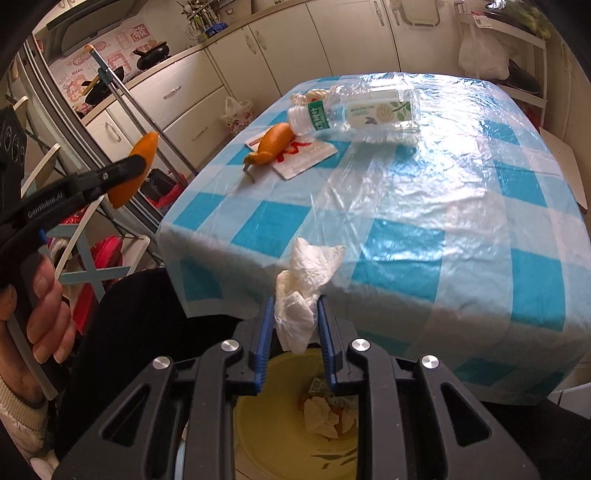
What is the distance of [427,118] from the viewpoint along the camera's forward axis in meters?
0.22

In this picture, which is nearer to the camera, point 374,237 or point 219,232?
point 374,237

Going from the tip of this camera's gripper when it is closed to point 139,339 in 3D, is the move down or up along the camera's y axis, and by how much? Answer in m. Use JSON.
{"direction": "down", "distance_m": 0.078}

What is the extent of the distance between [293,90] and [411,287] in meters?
0.50

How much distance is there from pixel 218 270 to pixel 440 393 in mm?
211

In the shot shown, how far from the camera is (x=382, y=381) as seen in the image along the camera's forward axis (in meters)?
0.06

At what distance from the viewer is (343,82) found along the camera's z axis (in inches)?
15.18

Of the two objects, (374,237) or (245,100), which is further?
(245,100)

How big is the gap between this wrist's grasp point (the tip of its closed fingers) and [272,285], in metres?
0.05

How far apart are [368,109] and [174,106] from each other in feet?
4.19

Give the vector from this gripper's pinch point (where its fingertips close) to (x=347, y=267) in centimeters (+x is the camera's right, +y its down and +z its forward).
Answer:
(3.3, -2.4, 1.7)

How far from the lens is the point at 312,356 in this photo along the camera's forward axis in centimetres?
29.8

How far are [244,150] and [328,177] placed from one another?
0.16 meters

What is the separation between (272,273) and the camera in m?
0.17

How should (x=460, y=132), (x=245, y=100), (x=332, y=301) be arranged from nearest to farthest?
(x=332, y=301)
(x=460, y=132)
(x=245, y=100)

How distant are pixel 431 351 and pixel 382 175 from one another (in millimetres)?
155

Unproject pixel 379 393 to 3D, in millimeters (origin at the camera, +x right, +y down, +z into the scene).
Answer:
(24, 43, 53)

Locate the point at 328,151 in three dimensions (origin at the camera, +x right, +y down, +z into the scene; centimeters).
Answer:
(3.6, -10.7, 23.5)

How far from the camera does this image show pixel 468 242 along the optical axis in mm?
124

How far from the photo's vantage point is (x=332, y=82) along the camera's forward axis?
403 mm

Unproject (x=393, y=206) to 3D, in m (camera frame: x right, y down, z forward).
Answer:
(0.077, -0.032, 0.164)

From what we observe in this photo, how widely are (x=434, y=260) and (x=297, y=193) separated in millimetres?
134

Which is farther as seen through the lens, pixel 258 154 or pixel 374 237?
pixel 258 154

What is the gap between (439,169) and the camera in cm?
17.1

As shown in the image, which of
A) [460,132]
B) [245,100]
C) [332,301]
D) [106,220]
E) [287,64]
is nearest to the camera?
[332,301]

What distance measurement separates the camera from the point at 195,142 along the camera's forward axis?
46.55 inches

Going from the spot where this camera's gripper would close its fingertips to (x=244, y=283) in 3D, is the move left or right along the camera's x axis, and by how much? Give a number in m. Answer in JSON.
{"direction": "left", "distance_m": 0.048}
